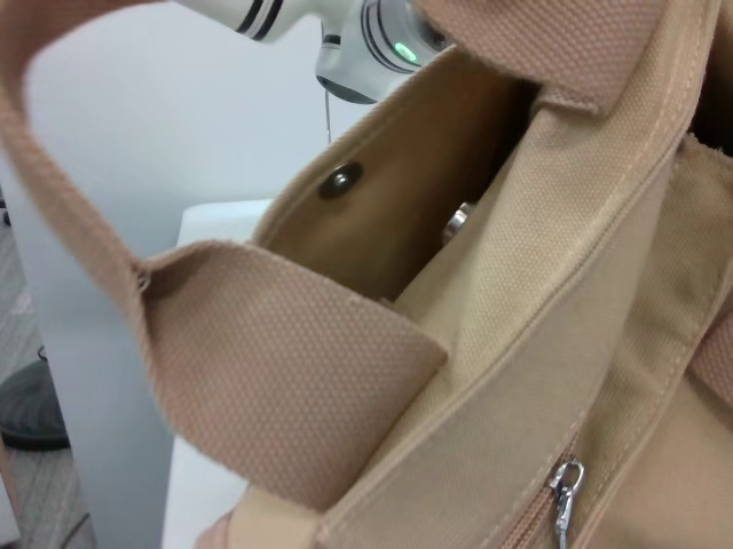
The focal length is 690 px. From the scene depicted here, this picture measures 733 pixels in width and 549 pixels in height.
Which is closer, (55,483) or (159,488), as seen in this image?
(159,488)

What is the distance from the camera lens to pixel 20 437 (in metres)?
1.553

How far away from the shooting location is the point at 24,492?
1.467 metres

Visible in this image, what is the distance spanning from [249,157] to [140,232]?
6.57 inches

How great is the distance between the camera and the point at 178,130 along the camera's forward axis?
2.716 feet

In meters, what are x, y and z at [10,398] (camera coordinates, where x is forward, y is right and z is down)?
(1.652, -0.857, 0.289)

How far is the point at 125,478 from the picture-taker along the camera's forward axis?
1059 mm

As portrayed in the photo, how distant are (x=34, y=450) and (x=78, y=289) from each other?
0.863 metres

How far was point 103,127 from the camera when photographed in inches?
31.67

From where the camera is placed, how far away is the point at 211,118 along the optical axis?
830 mm

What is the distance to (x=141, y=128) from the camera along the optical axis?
816 millimetres

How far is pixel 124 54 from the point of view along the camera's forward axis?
2.526 feet

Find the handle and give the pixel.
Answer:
[276,379]

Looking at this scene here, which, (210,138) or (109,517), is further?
(109,517)

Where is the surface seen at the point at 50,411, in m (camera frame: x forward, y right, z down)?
(1.624, -0.750, 0.313)

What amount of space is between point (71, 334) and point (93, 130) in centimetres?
28.3

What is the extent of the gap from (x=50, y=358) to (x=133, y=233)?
0.219 m

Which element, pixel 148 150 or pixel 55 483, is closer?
pixel 148 150
